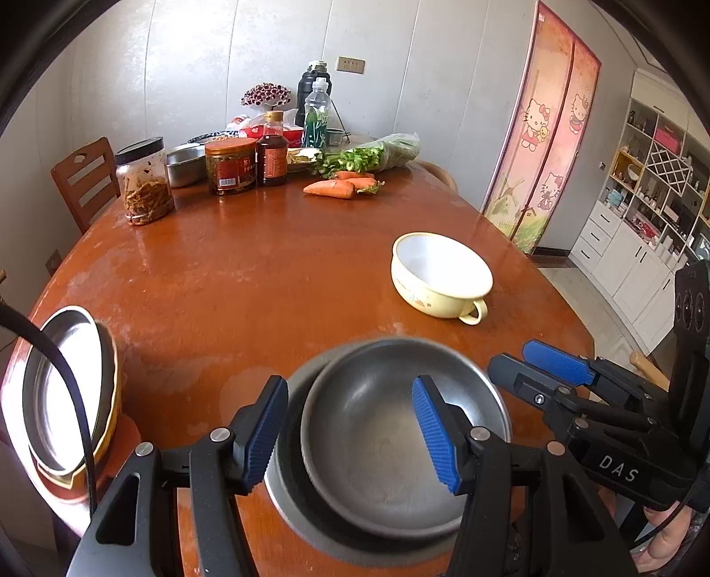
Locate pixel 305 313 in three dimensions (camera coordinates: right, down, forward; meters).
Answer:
(-0.045, 0.003, 0.261)

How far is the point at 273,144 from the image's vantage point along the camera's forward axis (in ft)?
1.377

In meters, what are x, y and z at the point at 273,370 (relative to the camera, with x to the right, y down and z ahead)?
(-0.064, 0.049, 0.211)

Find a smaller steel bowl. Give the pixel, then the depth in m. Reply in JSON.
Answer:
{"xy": [391, 435], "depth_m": 0.149}

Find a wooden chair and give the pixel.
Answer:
[84, 178]

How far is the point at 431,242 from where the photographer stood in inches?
12.35

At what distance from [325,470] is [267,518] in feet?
0.226

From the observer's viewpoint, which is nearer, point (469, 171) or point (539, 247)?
point (469, 171)

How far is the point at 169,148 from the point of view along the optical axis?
0.863m

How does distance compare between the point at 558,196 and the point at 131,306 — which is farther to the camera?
the point at 558,196

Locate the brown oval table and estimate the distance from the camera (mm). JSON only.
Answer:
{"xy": [249, 266], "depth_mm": 299}

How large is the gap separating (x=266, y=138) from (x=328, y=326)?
0.397 m

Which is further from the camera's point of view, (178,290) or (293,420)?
(178,290)

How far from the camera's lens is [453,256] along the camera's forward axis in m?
0.312

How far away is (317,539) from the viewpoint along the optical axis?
0.316 ft

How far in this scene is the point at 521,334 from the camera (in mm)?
282

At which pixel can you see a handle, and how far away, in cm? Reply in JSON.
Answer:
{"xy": [483, 309], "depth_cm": 24.4}

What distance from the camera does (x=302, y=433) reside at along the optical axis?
4.65 inches

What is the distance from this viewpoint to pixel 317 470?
109 millimetres

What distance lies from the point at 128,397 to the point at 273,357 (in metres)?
0.140

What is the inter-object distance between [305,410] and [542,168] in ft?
7.233

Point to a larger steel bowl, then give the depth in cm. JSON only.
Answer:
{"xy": [284, 484], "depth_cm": 11.5}

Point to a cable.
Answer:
(68,374)
